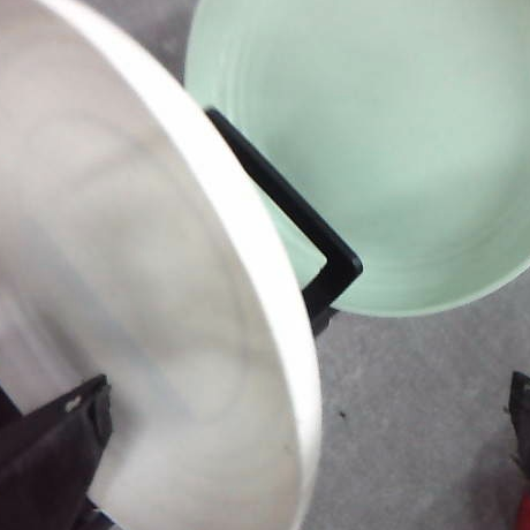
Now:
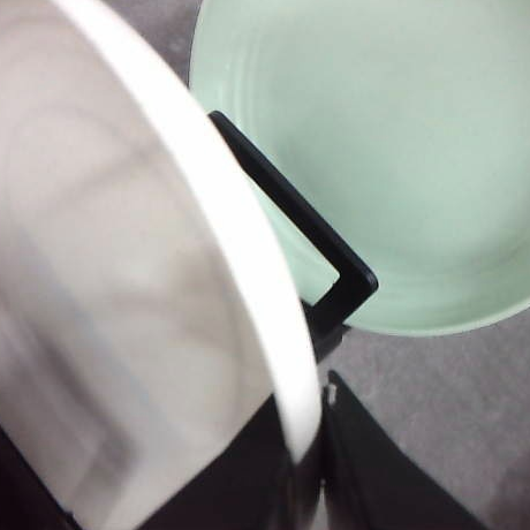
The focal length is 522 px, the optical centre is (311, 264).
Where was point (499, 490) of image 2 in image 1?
[476, 461]
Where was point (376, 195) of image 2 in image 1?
[360, 186]
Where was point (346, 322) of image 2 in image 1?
[332, 305]
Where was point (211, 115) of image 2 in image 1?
[208, 114]
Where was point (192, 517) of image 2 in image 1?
on the gripper
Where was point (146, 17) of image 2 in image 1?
[140, 17]
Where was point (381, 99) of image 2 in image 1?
[365, 96]
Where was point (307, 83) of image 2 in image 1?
[295, 81]
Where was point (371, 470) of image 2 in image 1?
on the gripper
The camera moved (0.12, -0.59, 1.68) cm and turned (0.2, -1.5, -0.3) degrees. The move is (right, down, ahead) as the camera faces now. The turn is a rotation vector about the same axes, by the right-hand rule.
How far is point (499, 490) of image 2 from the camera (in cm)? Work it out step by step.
Same point in image 1: (476, 461)
Lens distortion: small
With the camera's turn undone = (476, 461) rotated by (-0.2, 1.5, 0.3) degrees = (490, 466)
Parallax in y = 466 - 490 = -24 px
Pixels from centre = 466 - 264 = 202 px
Depth = (focal length * move down - pixels from centre * move ahead) / parallax = (522 * (-0.59) - 202 * 1.68) / (-24) = (-307.98 - 339.36) / (-24) = -647.34 / (-24) = 27.0 cm
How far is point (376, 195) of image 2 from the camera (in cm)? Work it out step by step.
Same point in image 1: (360, 186)
Lens distortion: small
With the camera's turn undone = (360, 186) rotated by (-0.2, 1.5, 0.3) degrees = (374, 188)
Parallax in y = 188 - 195 = -7 px, too small to triangulate
Estimated depth: about 25.2 cm
